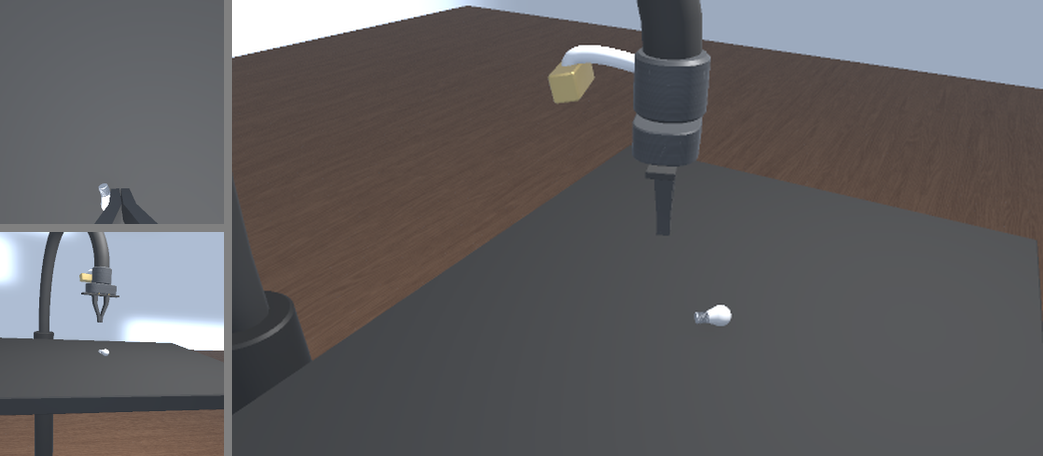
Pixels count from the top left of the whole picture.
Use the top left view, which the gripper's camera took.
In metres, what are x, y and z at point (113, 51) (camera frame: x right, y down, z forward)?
(0.001, -0.065, 0.221)

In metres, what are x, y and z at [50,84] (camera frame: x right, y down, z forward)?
(-0.069, -0.031, 0.223)

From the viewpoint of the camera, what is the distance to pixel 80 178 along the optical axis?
238 millimetres

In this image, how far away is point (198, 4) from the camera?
219 millimetres

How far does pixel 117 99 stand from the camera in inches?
8.97

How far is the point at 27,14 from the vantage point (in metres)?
0.214

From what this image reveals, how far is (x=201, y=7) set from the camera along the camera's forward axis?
21.9cm

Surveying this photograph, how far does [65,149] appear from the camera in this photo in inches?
9.17

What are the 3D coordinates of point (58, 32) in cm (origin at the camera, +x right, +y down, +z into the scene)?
(-5.7, -8.4, 21.7)

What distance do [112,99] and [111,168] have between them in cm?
8.4

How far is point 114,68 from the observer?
0.733 feet

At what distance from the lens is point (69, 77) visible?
22.3cm

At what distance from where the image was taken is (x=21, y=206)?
0.788 ft
